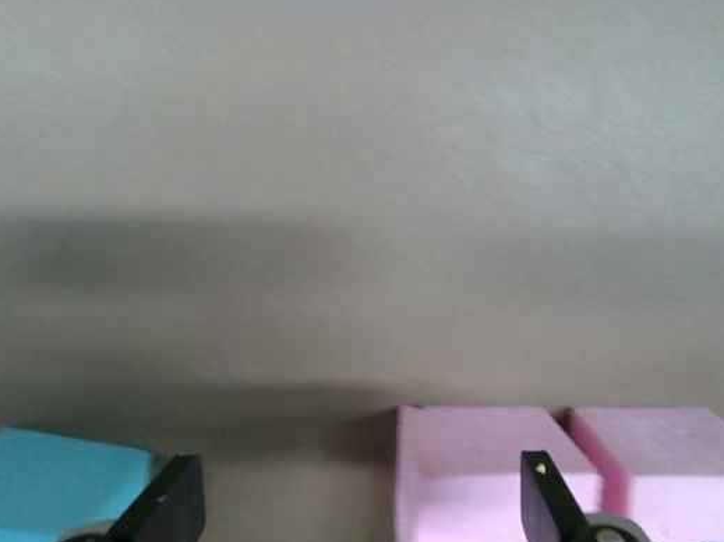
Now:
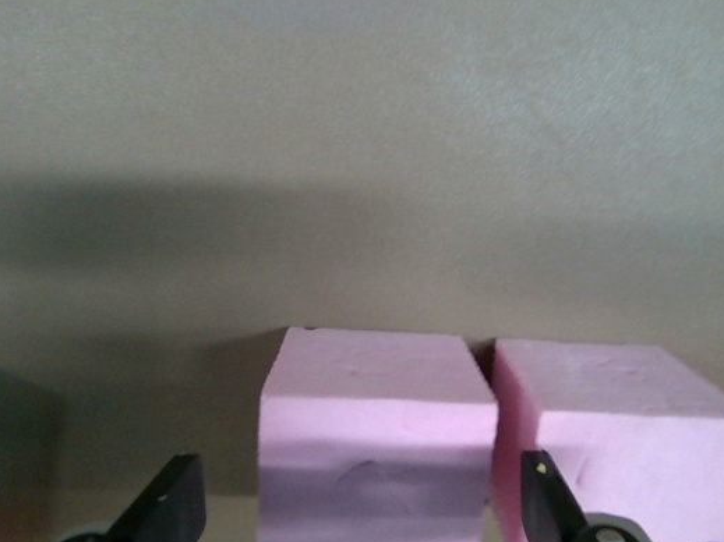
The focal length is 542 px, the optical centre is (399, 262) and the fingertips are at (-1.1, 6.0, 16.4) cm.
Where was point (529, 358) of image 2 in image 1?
[605, 426]
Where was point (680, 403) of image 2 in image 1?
out of view
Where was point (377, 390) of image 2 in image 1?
[503, 465]
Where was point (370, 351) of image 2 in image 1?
[478, 427]
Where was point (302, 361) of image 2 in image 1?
[429, 440]
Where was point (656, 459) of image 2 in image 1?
out of view
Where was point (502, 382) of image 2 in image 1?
[593, 451]
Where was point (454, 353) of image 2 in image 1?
[545, 424]
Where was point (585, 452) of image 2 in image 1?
[669, 510]
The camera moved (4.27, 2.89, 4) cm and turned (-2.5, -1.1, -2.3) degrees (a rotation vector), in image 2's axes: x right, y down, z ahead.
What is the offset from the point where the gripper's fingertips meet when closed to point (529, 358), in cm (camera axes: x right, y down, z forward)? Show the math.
In image 1: (605, 426)
Lens distortion: small
With the camera's turn undone = (605, 426) rotated by (2.5, 1.1, 2.3) degrees = (608, 410)
Shift in x = 608 - 529 = 79 px
Pixels from centre = 608 - 399 = 209 px
Depth = (focal length · move right - pixels from centre · move ahead) / shift = (542 · 4.27 - 209 · 4) / 79 = (2314.34 - 836) / 79 = 1478.34 / 79 = 18.7 cm
Right of the camera = (x - centre x) · depth / focal length = (529 - 399) · 18.7 / 542 = 4.5 cm
Down from the camera = (y - centre y) · depth / focal length = (358 - 262) · 18.7 / 542 = 3.3 cm
From the fingertips = (right, down, depth) - fingertips = (4.5, 3.3, 18.7) - (-1.1, 6.0, 16.4) = (5.6, -2.7, 2.3) cm
Is that point where the fingertips would close? no
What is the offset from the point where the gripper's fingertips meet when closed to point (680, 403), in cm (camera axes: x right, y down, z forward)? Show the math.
In image 1: out of view, so can't triangulate
Depth by eye ≈ 15.6 cm
Right of the camera = (x - centre x) · depth / focal length = (680 - 399) · 15.6 / 542 = 8.1 cm
Down from the camera = (y - centre y) · depth / focal length = (403 - 262) · 15.6 / 542 = 4.1 cm
From the fingertips = (right, down, depth) - fingertips = (8.1, 4.1, 15.6) - (-1.1, 6.0, 16.4) = (9.2, -1.9, -0.8) cm
Is that point where the fingertips would close? no
